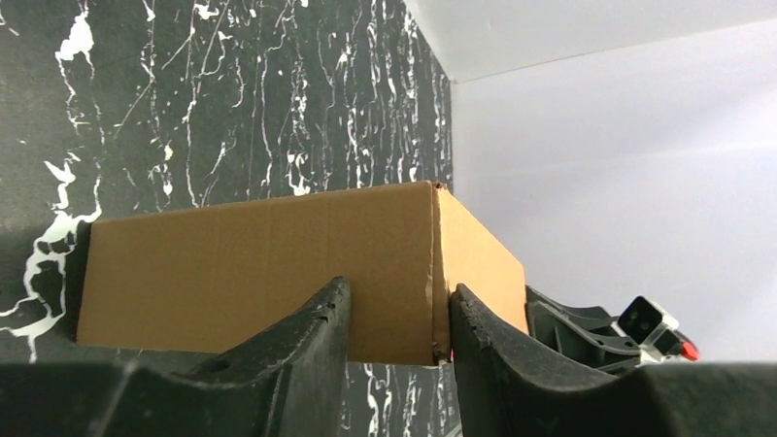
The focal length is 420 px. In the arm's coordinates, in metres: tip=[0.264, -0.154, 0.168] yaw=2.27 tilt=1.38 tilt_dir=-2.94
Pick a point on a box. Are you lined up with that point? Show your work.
Box: pixel (204, 272)
Going straight down, the gripper lands at: (96, 290)
Offset right in the image ≈ -0.008 m, ignoring height (the point only appears right of the landing spot because of the viewpoint)
Offset up in the image ≈ 0.006 m
Image right, in the arm's axes = (cos(yaw), sin(yaw)) = (cos(2.27), sin(2.27)) = (-0.644, 0.765)
Image up, in the arm's axes = (-sin(yaw), cos(yaw)) = (-0.765, -0.644)
Move = offset right × image right + offset up × image up = -0.008 × (-0.644, 0.765) + 0.006 × (-0.765, -0.644) = (0.001, -0.010) m
Goal = tip + move = (0.264, -0.154) + (0.001, -0.010) = (0.265, -0.164) m
Distance to move = √(0.001² + (-0.010)²) = 0.010 m
Lined up (within 0.02 m)? 0.010 < 0.02, so yes
